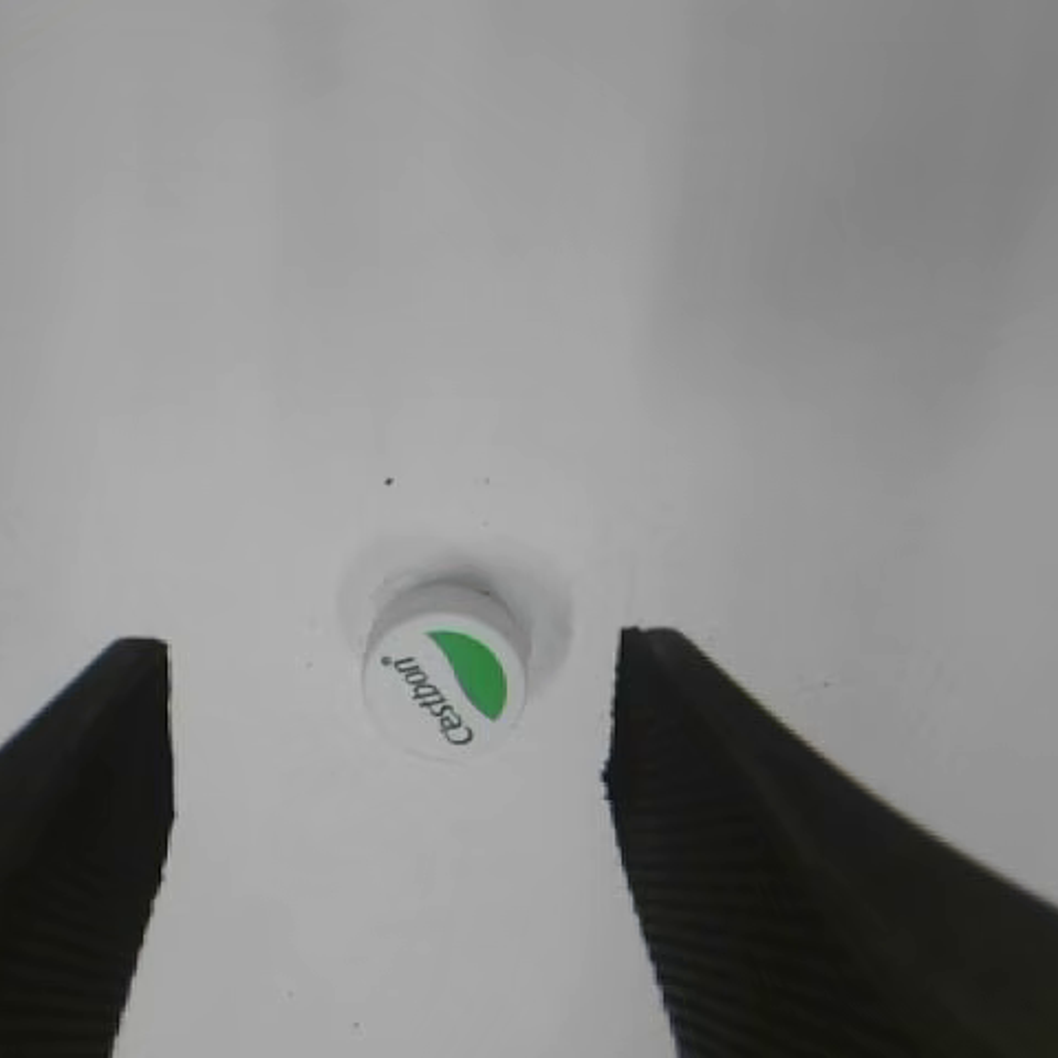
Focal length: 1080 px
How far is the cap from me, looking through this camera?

202mm

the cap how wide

30mm

